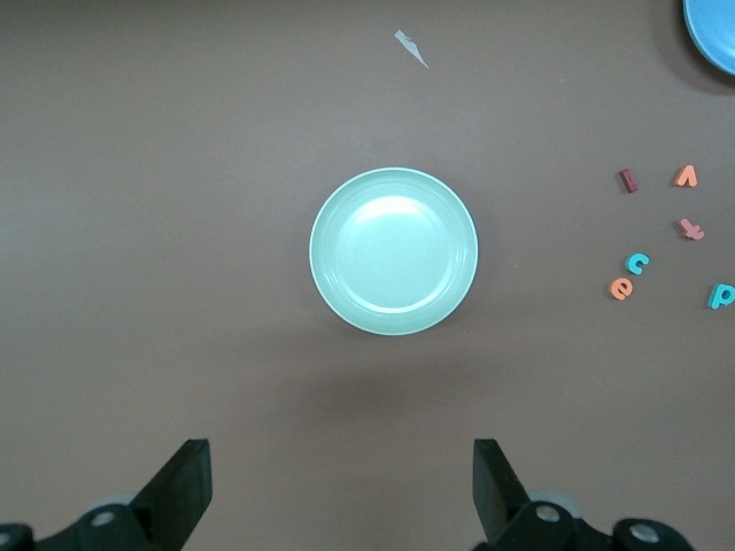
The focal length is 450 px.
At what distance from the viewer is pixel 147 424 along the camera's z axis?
57.7cm

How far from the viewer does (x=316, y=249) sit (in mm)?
526

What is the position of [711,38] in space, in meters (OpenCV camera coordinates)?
(0.385, -0.274, 0.501)

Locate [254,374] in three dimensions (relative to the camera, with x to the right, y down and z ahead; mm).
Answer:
(-149, 120, 566)

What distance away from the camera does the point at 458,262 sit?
0.532 m

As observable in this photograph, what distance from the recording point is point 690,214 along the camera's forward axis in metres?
0.534

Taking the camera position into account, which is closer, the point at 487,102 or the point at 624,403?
the point at 487,102

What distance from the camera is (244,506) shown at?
588 millimetres

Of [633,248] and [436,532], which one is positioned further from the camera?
[436,532]

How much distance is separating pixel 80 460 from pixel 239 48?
56.5cm

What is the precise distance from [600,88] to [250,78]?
0.412 metres

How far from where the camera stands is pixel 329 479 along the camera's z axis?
0.581 metres

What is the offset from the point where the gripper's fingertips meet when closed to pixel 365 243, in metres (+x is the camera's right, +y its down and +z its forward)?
(0.004, -0.106, 0.374)

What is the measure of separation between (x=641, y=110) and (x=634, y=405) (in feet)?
1.192

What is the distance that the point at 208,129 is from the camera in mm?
532

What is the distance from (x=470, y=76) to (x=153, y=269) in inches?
17.74

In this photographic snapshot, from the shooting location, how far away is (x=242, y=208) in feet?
1.780

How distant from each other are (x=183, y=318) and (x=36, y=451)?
0.899ft

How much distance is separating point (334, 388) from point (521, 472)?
0.267 m

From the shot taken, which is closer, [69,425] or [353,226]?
[353,226]

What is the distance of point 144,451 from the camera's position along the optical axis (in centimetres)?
58.2

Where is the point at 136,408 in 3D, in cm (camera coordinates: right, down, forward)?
(-30.6, 16.6, 57.5)

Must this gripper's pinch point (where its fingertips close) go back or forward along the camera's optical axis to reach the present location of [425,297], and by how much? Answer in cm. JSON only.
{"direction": "forward", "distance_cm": 37.9}

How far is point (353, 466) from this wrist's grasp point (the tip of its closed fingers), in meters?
0.452

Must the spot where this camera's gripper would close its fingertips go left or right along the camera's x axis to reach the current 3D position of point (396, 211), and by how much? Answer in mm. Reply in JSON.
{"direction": "right", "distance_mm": 41}
